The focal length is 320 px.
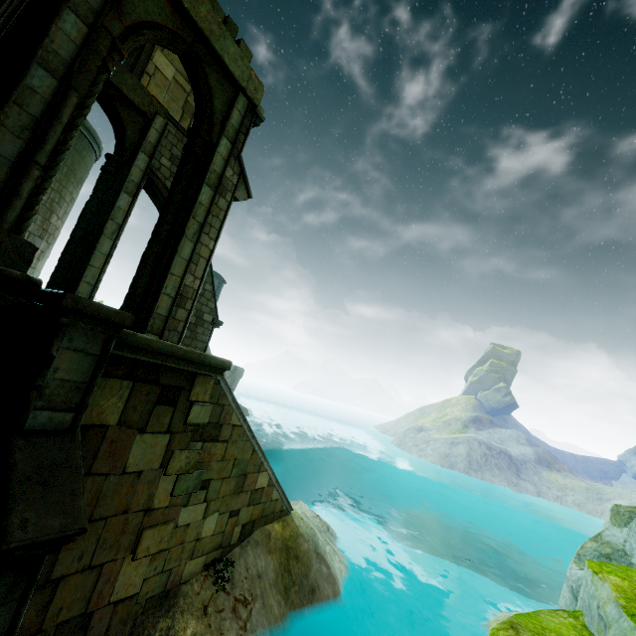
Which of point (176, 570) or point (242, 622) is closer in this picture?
point (176, 570)

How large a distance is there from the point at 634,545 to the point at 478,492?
112ft

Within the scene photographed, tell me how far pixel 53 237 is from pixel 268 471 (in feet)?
43.5

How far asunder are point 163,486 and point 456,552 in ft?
104

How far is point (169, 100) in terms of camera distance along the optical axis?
11.0 metres

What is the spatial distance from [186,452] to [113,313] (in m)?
3.14

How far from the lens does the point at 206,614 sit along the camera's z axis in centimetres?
602

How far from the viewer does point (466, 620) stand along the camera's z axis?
9.32 meters

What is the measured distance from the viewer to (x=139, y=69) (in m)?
10.1

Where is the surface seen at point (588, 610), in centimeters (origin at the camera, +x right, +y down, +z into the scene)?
(457, 494, 537)

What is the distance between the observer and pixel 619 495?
34688 millimetres

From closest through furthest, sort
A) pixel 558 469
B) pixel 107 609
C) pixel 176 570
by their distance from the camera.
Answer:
1. pixel 107 609
2. pixel 176 570
3. pixel 558 469

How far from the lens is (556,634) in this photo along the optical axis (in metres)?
4.76

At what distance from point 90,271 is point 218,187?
4.83 metres

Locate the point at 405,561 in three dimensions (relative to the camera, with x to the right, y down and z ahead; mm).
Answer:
(3364, 9332, 12164)

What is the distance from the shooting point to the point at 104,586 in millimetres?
4805

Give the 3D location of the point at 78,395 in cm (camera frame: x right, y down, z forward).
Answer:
(-276, 89, 366)

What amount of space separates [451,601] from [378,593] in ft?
8.66

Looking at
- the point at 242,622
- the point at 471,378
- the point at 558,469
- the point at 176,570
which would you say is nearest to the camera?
the point at 176,570

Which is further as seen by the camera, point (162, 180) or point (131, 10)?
point (162, 180)

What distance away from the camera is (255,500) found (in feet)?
25.4

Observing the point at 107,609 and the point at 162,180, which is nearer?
the point at 107,609

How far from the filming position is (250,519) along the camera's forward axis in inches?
302
